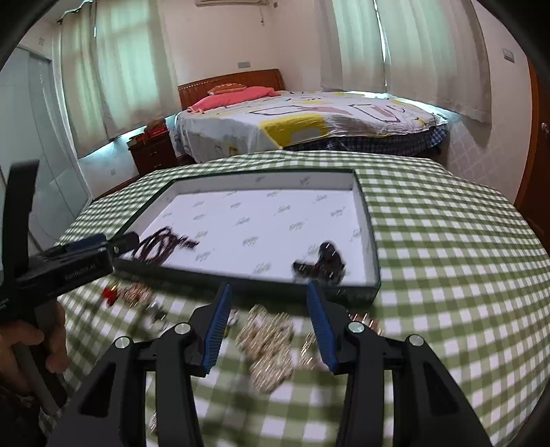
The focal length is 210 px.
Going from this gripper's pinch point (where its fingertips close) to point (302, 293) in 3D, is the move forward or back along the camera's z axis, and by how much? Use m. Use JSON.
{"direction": "forward", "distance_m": 0.037}

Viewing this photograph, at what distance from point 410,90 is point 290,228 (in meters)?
1.66

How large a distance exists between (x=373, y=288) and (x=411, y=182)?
28.5 cm

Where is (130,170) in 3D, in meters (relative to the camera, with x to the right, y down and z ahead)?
(-1.658, -0.794, 2.050)

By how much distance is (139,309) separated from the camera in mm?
192

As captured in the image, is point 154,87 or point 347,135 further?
point 154,87

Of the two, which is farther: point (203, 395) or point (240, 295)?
point (240, 295)

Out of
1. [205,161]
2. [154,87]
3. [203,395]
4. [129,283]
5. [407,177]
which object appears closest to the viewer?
[203,395]

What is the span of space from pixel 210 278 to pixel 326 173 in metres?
0.23

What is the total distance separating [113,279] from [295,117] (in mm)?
598

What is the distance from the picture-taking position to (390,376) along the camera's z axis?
0.366 feet

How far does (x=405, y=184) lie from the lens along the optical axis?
1.017 ft

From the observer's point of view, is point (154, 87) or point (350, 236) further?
point (154, 87)

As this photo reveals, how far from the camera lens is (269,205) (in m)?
0.30

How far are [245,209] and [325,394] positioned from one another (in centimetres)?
25.4

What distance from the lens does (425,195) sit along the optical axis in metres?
0.28

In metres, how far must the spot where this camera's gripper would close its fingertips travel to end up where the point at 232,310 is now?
0.07

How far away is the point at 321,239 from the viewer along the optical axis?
23.5 centimetres

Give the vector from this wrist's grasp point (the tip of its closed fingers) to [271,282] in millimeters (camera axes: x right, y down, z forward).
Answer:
(2, 0, 34)

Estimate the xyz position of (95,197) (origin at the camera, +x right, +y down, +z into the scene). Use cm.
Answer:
(-215.7, -48.0, 193.7)

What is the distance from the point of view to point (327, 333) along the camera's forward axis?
7.7 centimetres

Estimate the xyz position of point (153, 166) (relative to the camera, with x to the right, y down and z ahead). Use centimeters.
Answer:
(-119.9, -73.0, 189.7)

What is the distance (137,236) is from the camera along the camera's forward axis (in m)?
0.19

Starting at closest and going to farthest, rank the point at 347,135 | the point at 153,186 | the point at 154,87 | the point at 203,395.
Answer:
the point at 203,395, the point at 153,186, the point at 347,135, the point at 154,87

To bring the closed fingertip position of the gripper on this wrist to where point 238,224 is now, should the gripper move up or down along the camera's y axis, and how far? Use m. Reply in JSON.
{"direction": "up", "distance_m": 0.053}

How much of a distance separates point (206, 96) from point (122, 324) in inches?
102.64

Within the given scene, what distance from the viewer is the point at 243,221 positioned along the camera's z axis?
284 millimetres
